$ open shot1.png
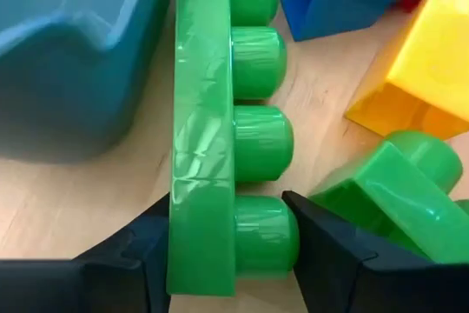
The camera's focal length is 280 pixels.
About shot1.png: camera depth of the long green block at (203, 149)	82 mm
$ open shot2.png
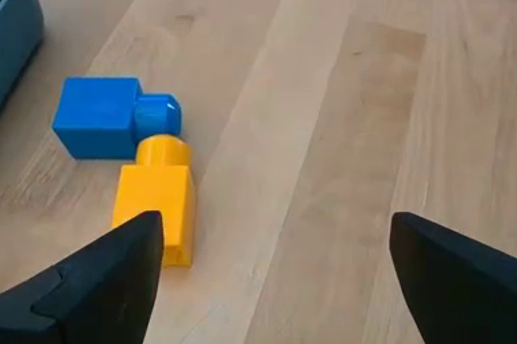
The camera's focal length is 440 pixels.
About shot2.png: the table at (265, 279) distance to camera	201 mm
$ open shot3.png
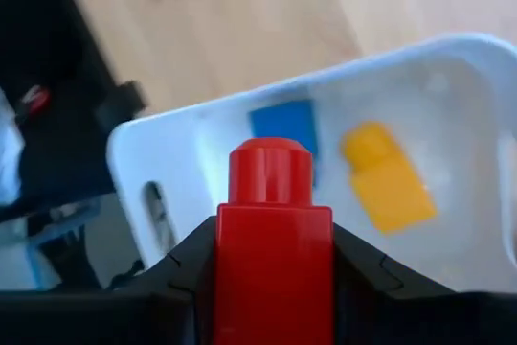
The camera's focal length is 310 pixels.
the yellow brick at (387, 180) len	64 mm
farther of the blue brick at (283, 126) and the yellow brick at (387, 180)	The blue brick
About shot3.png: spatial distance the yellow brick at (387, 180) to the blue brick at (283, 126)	71 mm
